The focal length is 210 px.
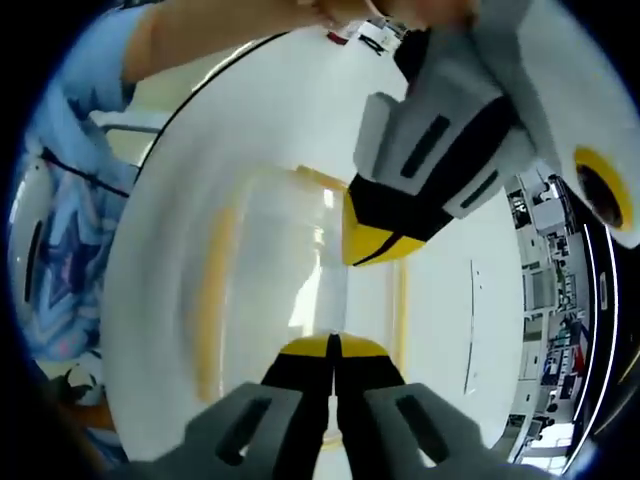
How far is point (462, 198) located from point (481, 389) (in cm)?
54.8

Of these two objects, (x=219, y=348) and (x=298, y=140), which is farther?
(x=298, y=140)

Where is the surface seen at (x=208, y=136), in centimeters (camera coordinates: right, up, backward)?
(-14.6, 12.6, -19.4)

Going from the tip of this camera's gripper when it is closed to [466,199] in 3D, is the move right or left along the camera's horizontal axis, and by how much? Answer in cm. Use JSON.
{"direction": "right", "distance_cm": 5.6}

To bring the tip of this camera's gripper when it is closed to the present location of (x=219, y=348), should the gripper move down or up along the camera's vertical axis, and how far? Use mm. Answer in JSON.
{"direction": "down", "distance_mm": 39}

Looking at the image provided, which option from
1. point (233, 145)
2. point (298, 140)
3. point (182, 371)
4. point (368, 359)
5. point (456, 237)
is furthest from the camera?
point (456, 237)

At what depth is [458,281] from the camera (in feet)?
1.111

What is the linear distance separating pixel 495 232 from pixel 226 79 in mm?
777

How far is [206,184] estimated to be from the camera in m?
0.183

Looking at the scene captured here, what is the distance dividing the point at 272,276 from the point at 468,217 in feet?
1.508

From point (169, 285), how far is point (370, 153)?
0.623ft

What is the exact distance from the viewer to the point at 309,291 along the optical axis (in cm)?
20.6

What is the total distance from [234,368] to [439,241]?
0.351 m

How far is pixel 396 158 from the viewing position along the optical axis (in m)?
0.067

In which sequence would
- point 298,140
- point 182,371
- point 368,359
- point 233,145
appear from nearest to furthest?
point 368,359 → point 182,371 → point 233,145 → point 298,140

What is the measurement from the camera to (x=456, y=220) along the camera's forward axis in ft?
1.277

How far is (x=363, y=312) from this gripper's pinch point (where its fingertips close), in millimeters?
106

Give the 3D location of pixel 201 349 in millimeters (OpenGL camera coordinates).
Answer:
(-116, -95, -143)

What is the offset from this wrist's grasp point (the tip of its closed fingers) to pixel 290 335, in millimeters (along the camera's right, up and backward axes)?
(-51, -33, -57)

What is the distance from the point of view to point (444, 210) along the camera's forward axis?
92mm

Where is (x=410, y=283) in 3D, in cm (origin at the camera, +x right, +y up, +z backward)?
(10.9, -5.6, -27.4)

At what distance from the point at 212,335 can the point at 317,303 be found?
0.109 metres

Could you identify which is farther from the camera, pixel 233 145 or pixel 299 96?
pixel 299 96

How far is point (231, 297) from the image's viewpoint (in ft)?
0.556

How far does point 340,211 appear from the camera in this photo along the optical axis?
250 millimetres

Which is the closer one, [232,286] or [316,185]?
[232,286]

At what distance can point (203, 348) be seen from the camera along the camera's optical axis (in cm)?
14.4
